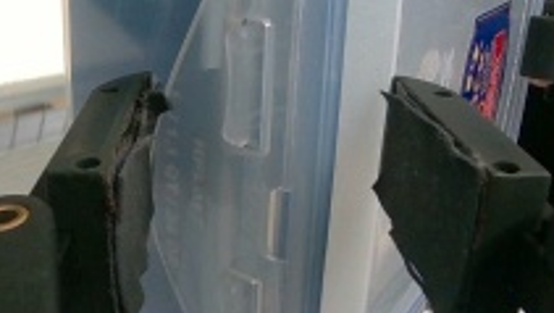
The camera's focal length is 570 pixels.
**Question:** From pixel (455, 53), how far is pixel (334, 167) (cm)?
**Answer:** 10.3

**Question:** From pixel (263, 240), how far is pixel (48, 272) (cm)?
**Answer:** 5.1

**Question:** From pixel (313, 198), how far is pixel (476, 67) (cm)?
**Answer:** 13.3

**Question:** What's the range from the camera to pixel (484, 190) (cm)?
**Answer:** 7.6

**Question:** Please report the distance between the lens and pixel (334, 167). I need it in cm.
**Answer:** 10.1

**Question:** How much distance separates the camera from pixel (476, 67) (cm)?
**Answer:** 20.9

**Question:** Tell me the distance from the viewpoint to pixel (313, 198). I need it in cm.
**Answer:** 9.9

**Question:** Depth of pixel (455, 53) from the viewer (cm)?
**Answer:** 18.7

